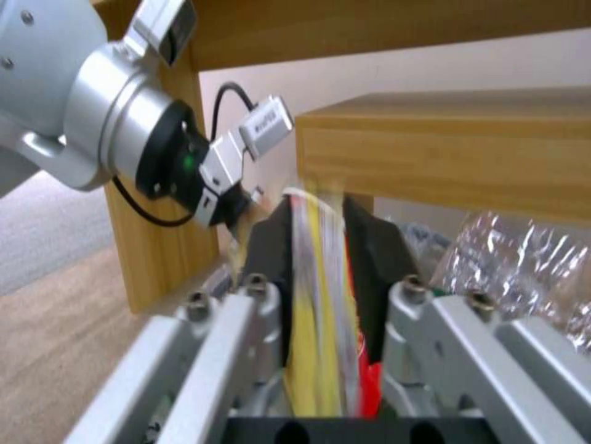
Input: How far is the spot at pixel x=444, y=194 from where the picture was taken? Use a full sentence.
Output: From the viewpoint of this photo, the spot at pixel x=444, y=194 is 0.423 metres away.
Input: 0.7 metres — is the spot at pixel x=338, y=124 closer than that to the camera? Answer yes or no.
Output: yes
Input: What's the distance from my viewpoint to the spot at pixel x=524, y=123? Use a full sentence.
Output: The estimated depth of the spot at pixel x=524, y=123 from the camera is 0.356 metres.
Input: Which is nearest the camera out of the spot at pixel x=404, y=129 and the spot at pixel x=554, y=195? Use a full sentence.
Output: Of the spot at pixel x=554, y=195 and the spot at pixel x=404, y=129, the one nearer the lens is the spot at pixel x=554, y=195.
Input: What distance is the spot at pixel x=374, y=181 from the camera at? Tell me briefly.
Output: The depth of the spot at pixel x=374, y=181 is 0.477 metres.
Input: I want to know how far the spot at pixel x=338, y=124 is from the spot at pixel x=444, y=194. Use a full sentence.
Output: A string stretched from the spot at pixel x=338, y=124 to the spot at pixel x=444, y=194 would measure 0.177 metres.
